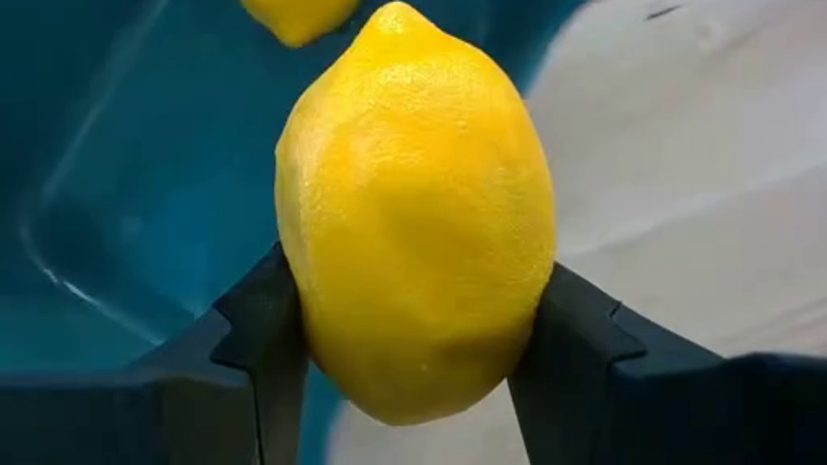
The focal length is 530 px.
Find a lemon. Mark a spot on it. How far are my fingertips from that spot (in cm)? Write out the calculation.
Where the fingertips would meet: pixel (402, 268), depth ≈ 11.0 cm
Lemon: pixel (413, 190), depth ≈ 7.5 cm
Forward = object depth - fingertip depth = 7.5 - 11.0 = -3.5 cm
Right of the fingertips ≈ -0.2 cm
Down from the fingertips ≈ -1.7 cm
Distance = sqrt(forward^2 + right^2 + down^2) = sqrt((-3.5)^2 + (-0.2)^2 + (-1.7)^2) = 3.9 cm
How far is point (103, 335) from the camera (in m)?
0.183
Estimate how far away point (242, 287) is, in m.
0.080
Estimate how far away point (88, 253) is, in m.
0.193
